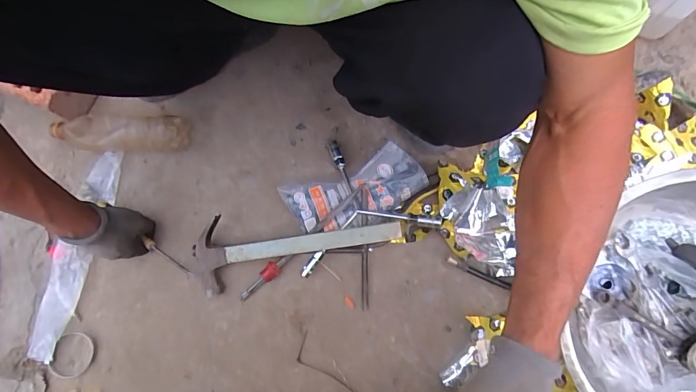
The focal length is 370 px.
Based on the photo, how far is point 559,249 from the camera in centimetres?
32.3

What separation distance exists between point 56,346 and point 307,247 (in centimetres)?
43.6

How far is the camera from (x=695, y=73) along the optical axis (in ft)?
2.282

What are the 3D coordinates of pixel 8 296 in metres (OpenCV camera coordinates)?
(-0.553, 0.163, 0.611)

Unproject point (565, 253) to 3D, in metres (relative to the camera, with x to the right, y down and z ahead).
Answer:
(0.187, 0.049, 0.321)

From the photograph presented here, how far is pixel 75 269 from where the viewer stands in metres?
0.625

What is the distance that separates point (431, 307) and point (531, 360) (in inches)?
12.10

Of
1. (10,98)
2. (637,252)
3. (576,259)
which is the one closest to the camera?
(576,259)

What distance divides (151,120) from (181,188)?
4.96 inches

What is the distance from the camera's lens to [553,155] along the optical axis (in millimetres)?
346

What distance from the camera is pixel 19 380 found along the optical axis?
1.949 feet

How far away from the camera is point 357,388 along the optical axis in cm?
59.0

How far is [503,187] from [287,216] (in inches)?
14.20

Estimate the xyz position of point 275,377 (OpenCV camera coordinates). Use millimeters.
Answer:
(-115, 289, 596)

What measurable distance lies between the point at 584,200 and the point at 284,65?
559 mm

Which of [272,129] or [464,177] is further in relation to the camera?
[272,129]

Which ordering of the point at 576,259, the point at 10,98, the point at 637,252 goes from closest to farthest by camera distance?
the point at 576,259
the point at 637,252
the point at 10,98

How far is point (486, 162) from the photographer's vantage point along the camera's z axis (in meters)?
0.620

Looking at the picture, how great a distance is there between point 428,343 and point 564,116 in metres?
0.412

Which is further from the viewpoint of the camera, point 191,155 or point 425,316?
point 191,155

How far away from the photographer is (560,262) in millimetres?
321

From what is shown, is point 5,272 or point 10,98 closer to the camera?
point 5,272

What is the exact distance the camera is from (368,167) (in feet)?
2.087
